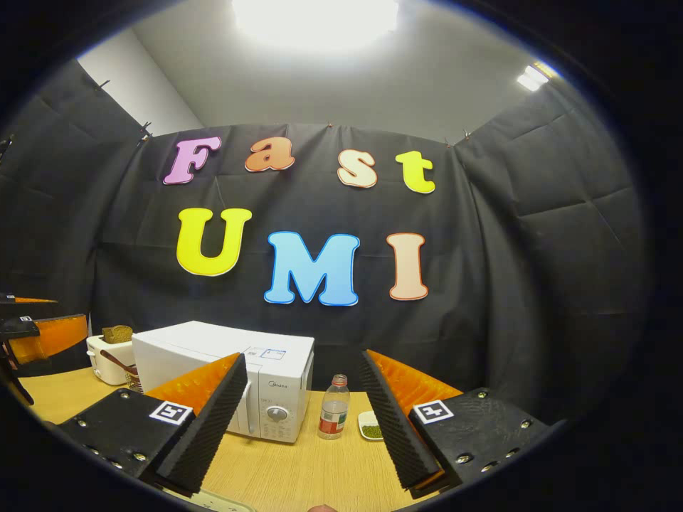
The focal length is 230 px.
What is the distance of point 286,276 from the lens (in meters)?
0.839

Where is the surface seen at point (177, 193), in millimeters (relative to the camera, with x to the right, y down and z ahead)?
(-768, -352, 851)

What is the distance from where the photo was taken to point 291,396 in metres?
0.333

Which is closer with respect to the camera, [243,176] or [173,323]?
[173,323]

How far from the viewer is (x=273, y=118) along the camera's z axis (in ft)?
6.882

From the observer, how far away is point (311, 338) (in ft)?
1.911

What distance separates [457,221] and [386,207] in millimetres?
336

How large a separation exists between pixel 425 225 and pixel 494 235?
11.99 inches

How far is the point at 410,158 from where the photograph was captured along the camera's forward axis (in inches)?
40.44

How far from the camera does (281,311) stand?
31.95 inches

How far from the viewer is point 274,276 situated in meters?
0.834

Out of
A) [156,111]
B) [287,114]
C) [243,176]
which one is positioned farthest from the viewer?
[287,114]

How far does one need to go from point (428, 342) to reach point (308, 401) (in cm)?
52.7

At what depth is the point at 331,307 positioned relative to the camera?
0.828 m

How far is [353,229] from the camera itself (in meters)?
0.904

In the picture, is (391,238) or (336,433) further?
(391,238)

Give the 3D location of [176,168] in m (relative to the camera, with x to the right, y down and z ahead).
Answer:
(-0.840, -0.543, 0.884)

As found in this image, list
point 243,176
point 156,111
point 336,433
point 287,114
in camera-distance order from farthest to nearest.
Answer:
point 287,114 > point 156,111 > point 243,176 > point 336,433

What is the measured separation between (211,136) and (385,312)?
135.4cm

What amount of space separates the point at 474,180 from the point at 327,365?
1.104 metres

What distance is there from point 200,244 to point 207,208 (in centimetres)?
19.7

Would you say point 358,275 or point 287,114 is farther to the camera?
point 287,114

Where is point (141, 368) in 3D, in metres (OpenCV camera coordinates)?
(-0.450, 0.303, 0.315)
